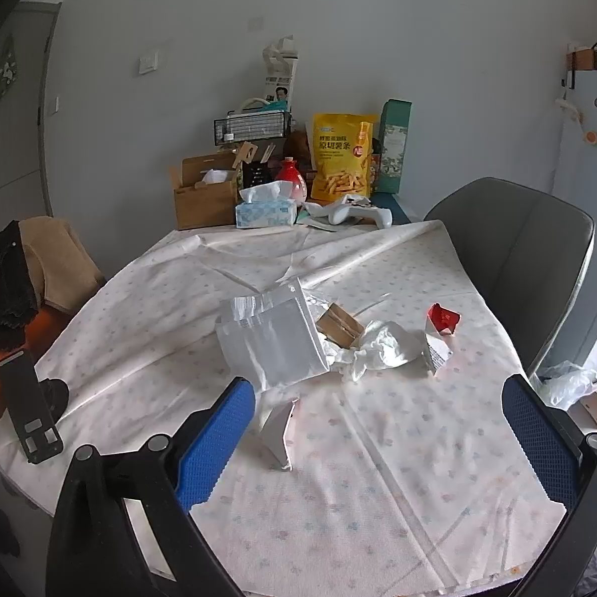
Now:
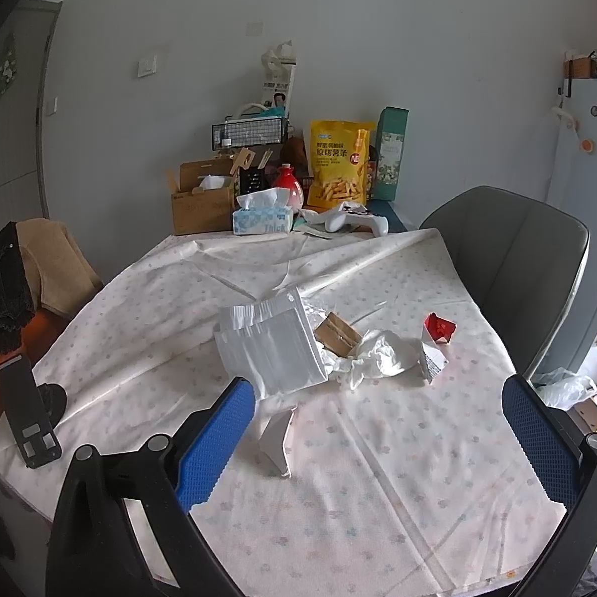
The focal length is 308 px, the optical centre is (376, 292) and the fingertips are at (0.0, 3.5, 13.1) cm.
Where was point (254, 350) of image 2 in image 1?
[255, 342]
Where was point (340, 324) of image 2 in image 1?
[343, 315]
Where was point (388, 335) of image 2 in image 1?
[391, 327]
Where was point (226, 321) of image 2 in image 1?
[228, 313]
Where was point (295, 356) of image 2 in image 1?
[296, 348]
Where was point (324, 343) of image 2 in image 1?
[326, 334]
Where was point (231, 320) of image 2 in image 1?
[232, 312]
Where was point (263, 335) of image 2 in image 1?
[264, 327]
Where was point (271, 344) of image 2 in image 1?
[273, 336]
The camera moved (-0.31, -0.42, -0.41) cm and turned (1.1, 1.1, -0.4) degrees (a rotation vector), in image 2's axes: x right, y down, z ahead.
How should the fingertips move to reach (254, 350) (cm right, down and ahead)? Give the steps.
Match in image 1: (255, 342)
Lens distortion: small
Without the rotation = (255, 342) rotated by (-1.1, -1.1, 0.4) degrees = (247, 348)
Parallax in x = 247 - 254 = -7 px, too small to triangulate
Depth ~ 26.7 cm
Right of the camera ~ -11.3 cm
Down from the camera ~ 5.4 cm
Offset = (right, down, depth) - fingertips = (-11.3, 5.4, 26.7) - (0.0, 3.5, 13.1) = (-11.3, 1.9, 13.6) cm
Would closing now pinch that exact spot? no
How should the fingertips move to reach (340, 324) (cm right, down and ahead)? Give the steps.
Match in image 1: (343, 315)
Lens distortion: small
Without the rotation = (343, 315) rotated by (-1.1, -1.1, 0.4) degrees = (337, 321)
Parallax in x = 337 - 340 = -3 px, too small to triangulate
Depth ~ 34.1 cm
Right of the camera = (x - centre x) * depth / focal length = (340 - 376) * 34.1 / 308 = -4.0 cm
Down from the camera = (y - centre y) * depth / focal length = (324 - 292) * 34.1 / 308 = 3.5 cm
Offset = (right, down, depth) - fingertips = (-4.0, 3.5, 34.1) - (0.0, 3.5, 13.1) = (-4.0, 0.0, 21.0) cm
Would closing now pinch that exact spot? no
